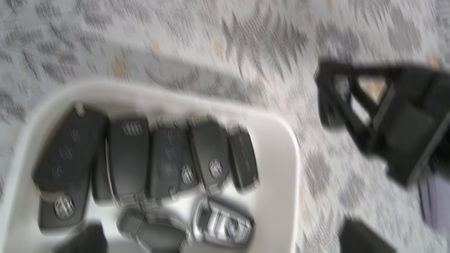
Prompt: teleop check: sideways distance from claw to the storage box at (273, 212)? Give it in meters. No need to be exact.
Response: With respect to the gripper tips, the lateral displacement of the storage box at (273, 212) is 0.06 m right.

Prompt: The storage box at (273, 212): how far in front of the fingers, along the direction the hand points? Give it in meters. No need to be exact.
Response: In the pointing direction, the distance still to close between the jaws and the storage box at (273, 212) is 0.13 m.

